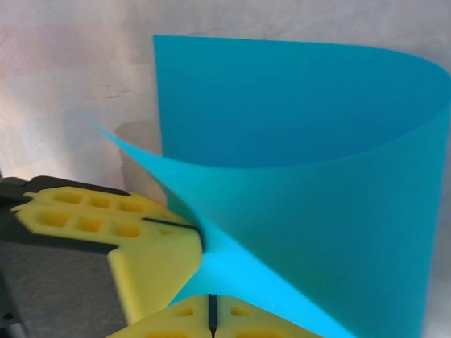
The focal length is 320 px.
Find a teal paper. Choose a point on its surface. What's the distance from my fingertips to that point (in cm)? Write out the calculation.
Where the fingertips would meet: at (213, 313), depth ~ 9.3 cm
Teal paper: at (304, 148), depth ~ 8.3 cm
Forward = object depth - fingertip depth = 8.3 - 9.3 = -1.0 cm
Right of the fingertips ~ 2.4 cm
Down from the fingertips ~ -4.7 cm
Straight-line distance = sqrt(forward**2 + right**2 + down**2) = sqrt((-1.0)**2 + 2.4**2 + (-4.7)**2) = 5.4 cm
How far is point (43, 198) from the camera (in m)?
0.116
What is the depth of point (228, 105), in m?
0.093
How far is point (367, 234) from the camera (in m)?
0.077
